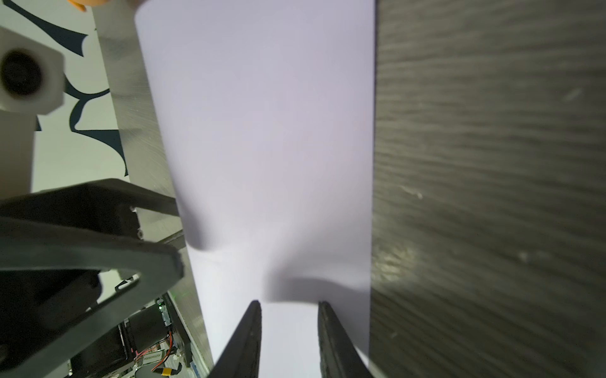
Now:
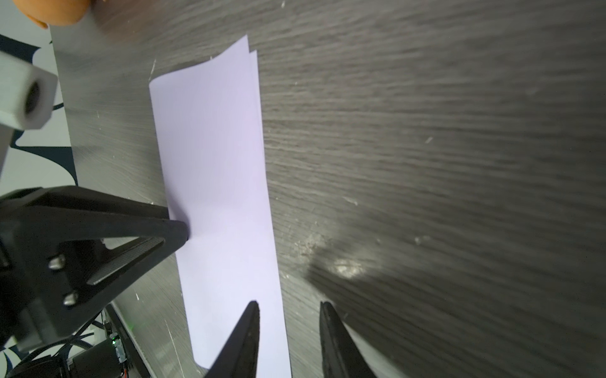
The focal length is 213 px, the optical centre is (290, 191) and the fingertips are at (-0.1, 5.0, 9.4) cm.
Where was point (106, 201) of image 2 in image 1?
[133, 193]
